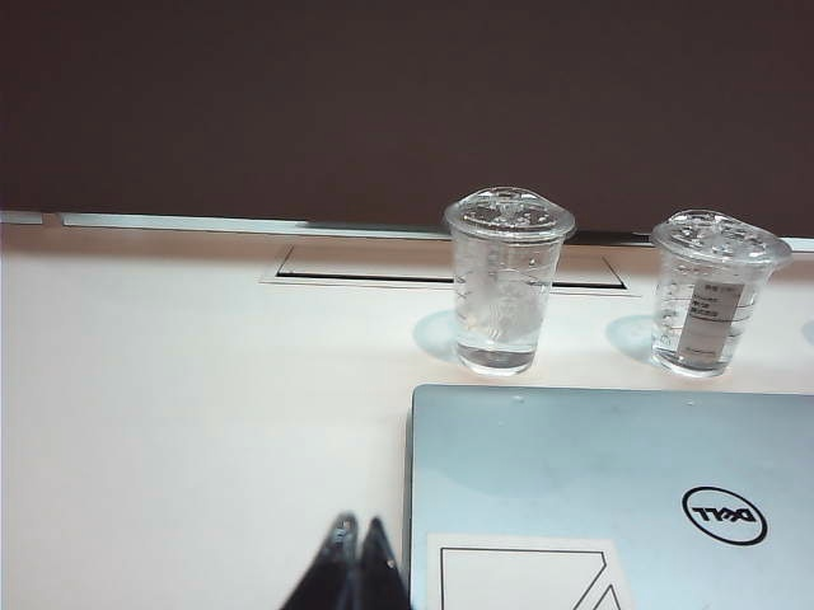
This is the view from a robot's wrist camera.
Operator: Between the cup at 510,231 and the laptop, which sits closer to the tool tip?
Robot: the laptop
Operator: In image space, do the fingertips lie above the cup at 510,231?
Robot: no
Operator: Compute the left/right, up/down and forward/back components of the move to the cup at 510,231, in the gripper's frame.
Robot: 70 mm to the right; 68 mm down; 308 mm forward
